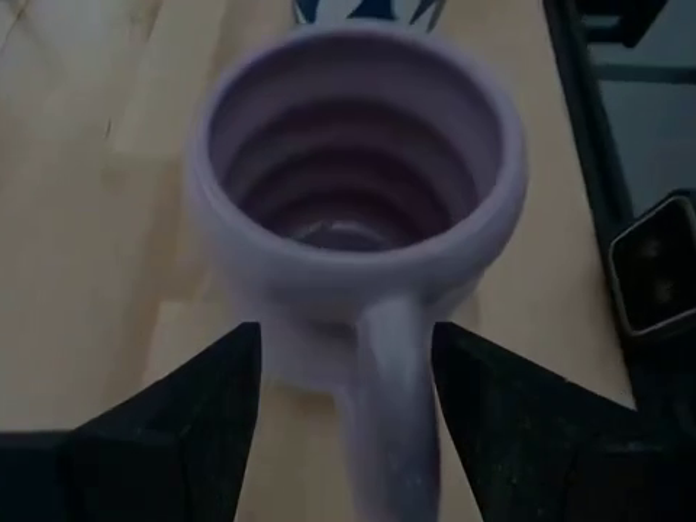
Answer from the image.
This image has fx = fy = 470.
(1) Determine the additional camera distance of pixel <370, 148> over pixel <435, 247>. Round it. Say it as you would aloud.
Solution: five centimetres
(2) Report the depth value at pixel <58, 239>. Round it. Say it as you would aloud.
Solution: twenty-one centimetres
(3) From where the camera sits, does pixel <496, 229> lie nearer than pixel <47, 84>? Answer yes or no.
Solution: yes
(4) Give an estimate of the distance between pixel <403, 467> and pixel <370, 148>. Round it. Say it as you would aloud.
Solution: nine centimetres
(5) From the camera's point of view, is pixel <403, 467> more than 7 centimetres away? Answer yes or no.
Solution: yes
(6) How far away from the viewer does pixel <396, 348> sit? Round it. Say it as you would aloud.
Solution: ten centimetres
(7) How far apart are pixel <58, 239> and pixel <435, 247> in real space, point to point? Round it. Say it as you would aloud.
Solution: nineteen centimetres
